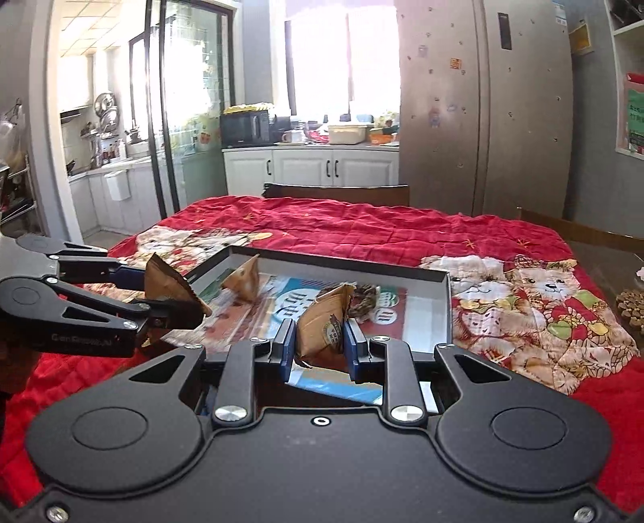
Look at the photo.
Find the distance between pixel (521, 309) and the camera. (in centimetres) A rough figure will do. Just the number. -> 32
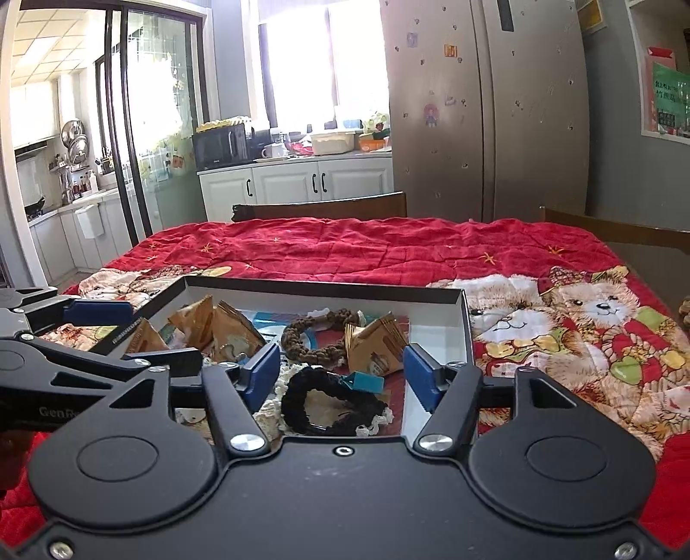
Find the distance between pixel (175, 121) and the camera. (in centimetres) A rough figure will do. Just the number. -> 190
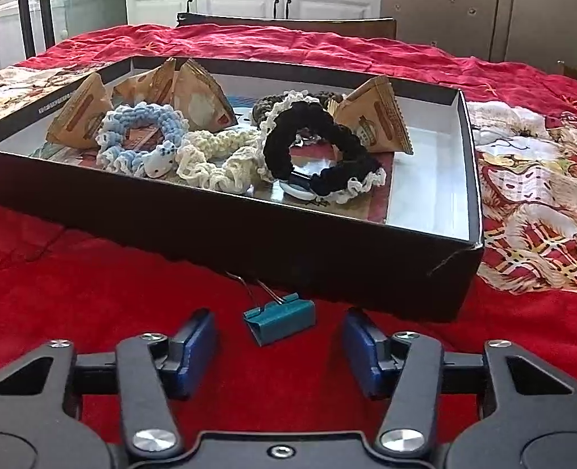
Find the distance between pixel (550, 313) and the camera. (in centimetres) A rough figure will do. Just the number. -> 17
